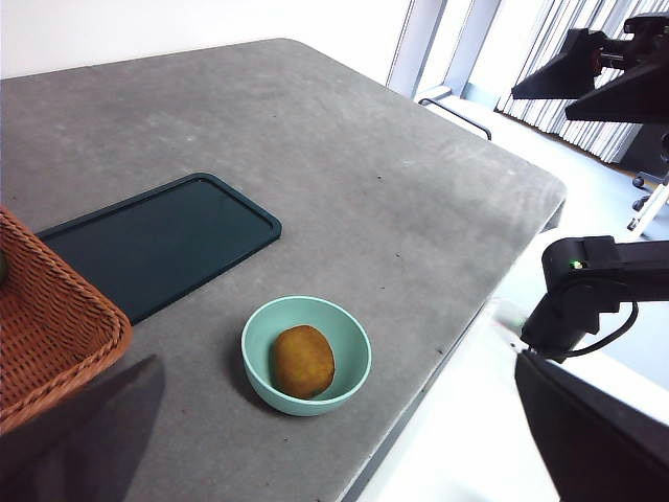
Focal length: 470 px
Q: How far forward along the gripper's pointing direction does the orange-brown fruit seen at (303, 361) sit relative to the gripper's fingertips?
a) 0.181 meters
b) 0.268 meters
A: b)
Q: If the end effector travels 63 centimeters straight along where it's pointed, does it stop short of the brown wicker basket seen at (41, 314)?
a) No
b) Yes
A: a)
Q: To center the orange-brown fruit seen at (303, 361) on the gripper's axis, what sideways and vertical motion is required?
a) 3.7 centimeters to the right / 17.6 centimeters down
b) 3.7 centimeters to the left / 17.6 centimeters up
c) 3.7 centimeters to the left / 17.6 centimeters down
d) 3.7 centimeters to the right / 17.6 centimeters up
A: c)
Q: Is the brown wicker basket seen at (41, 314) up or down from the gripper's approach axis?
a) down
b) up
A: a)
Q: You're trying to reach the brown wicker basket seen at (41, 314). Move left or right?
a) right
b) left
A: b)
